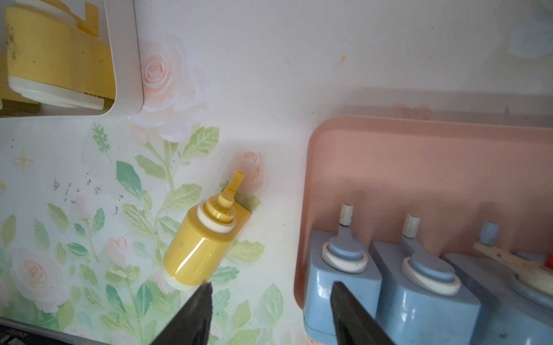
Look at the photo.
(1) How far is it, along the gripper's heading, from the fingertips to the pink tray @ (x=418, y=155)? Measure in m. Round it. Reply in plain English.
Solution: 0.12m ahead.
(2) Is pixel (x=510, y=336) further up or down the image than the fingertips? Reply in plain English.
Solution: In the image, pixel (x=510, y=336) appears further down.
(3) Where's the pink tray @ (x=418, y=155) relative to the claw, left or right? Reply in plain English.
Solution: Confirmed: right.
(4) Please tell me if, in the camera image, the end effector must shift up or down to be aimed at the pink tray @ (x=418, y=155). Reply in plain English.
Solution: Looks like up.
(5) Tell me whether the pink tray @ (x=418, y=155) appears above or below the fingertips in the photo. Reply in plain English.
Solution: In the photo, the pink tray @ (x=418, y=155) is above the fingertips.
